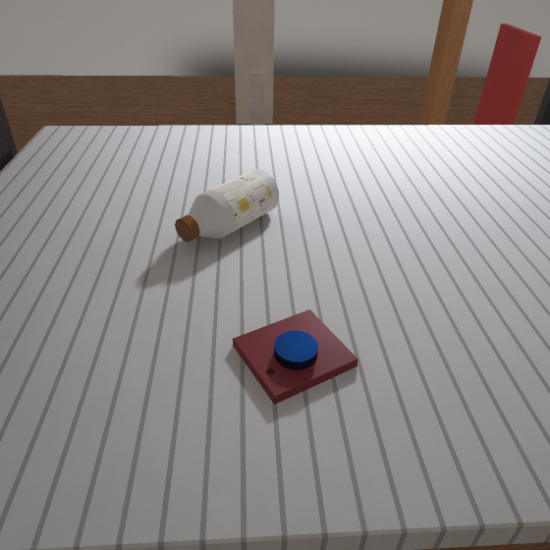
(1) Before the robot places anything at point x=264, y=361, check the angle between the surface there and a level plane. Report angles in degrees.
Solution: 0°.
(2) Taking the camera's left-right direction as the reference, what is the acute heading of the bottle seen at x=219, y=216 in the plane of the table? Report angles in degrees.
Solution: 50°.
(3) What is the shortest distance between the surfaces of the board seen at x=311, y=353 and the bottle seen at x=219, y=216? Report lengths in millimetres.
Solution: 164 millimetres.
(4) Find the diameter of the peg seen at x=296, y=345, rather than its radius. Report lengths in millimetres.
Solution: 40 millimetres.
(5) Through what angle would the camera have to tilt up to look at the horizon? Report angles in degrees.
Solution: 36°.
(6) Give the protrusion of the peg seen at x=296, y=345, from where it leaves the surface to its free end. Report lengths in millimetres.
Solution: 11 millimetres.
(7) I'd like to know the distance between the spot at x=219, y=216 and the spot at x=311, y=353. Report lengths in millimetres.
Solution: 231 millimetres.
